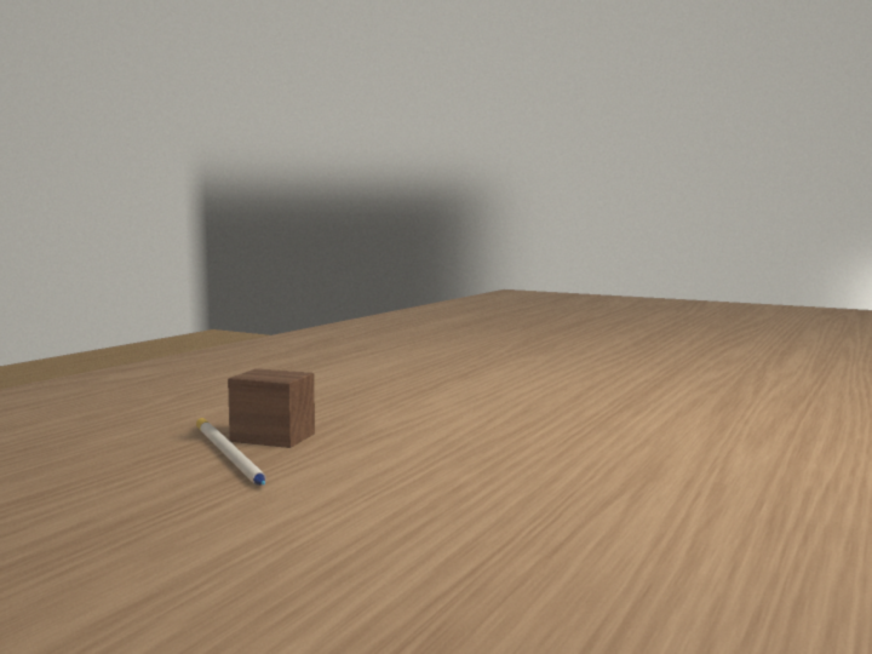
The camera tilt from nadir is 82 degrees.
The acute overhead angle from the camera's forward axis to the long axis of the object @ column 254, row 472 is 29 degrees.
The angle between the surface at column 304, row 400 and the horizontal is 90 degrees.
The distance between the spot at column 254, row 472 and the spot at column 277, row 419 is 0.07 m.
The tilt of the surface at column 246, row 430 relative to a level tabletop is 90 degrees.
